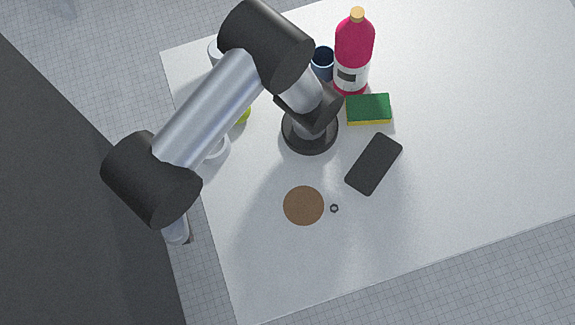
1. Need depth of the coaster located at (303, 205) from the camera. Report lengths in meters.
About 1.30 m
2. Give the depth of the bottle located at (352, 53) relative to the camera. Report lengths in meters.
About 1.18 m
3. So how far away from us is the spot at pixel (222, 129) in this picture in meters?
About 0.84 m
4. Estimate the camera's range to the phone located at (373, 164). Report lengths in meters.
About 1.32 m
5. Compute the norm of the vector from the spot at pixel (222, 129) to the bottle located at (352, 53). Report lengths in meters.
About 0.46 m
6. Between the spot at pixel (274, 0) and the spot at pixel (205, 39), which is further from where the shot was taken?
The spot at pixel (274, 0)
